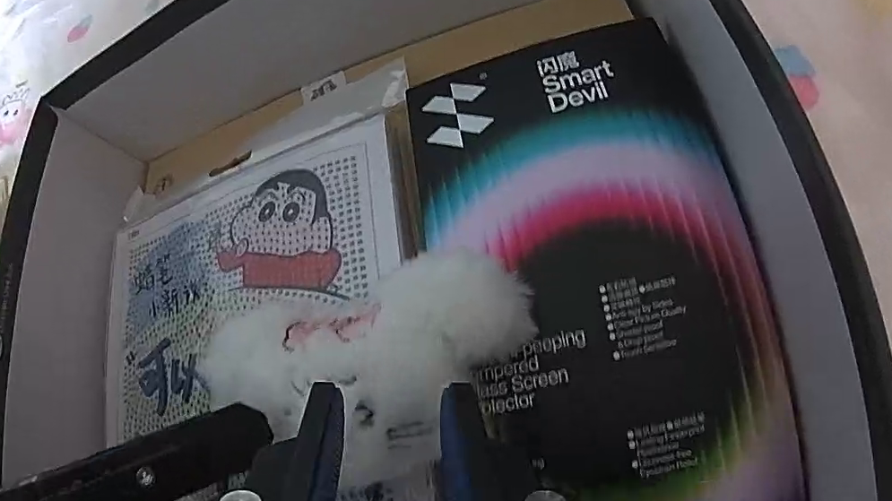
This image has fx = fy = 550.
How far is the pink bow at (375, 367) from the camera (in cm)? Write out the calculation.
True span ≈ 5.3 cm
Endpoints: (354, 300), (409, 474)
Apparent span = sqrt((409 - 354)^2 + (474 - 300)^2) = 182 px
Distance = focal length * true span / apparent span = 550 * 5.3 / 182 = 16.0 cm
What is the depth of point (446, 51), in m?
0.23
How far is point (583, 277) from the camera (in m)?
0.16
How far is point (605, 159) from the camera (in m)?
0.17
